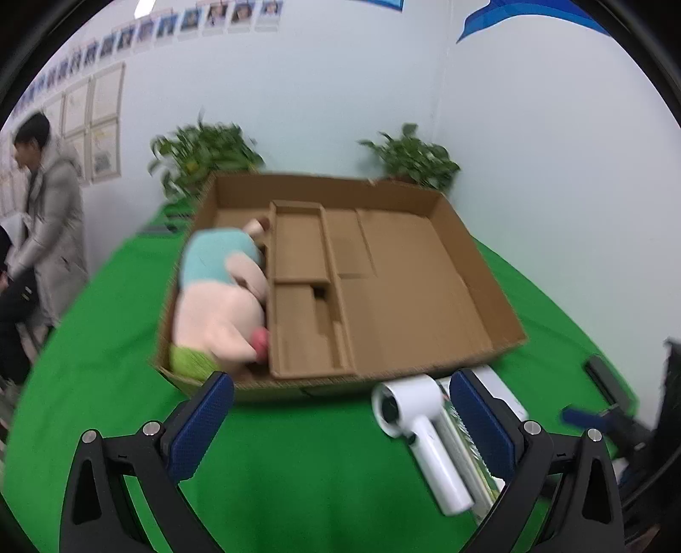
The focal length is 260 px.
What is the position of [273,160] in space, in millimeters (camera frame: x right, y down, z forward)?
(-324, -645, 1114)

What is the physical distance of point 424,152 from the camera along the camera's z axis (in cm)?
104.8

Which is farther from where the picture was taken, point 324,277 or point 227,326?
point 324,277

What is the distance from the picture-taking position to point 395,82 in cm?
97.3

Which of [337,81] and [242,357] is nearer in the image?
[242,357]

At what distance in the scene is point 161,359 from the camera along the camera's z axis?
22.0 cm

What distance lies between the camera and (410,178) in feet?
3.443

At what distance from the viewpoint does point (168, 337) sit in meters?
0.245

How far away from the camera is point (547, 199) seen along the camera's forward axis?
580 mm

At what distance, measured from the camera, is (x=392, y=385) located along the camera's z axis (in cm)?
27.1

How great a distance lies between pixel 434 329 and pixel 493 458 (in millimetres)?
338

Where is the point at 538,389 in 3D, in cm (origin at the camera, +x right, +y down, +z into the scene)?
(34.5, 16.5, 33.8)

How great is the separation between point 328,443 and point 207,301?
201 millimetres

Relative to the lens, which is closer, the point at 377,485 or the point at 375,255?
the point at 377,485

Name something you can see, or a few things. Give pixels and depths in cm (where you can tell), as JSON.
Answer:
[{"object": "shallow cardboard box", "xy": [425, 277], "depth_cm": 45.4}, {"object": "green tablecloth", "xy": [277, 468], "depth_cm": 21.9}, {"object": "grey coat", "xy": [51, 221]}, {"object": "white hair dryer", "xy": [419, 430], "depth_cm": 24.3}]

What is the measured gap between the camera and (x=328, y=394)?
11.56 inches

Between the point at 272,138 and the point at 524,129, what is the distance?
1.069 meters

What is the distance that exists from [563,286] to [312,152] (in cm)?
118.2
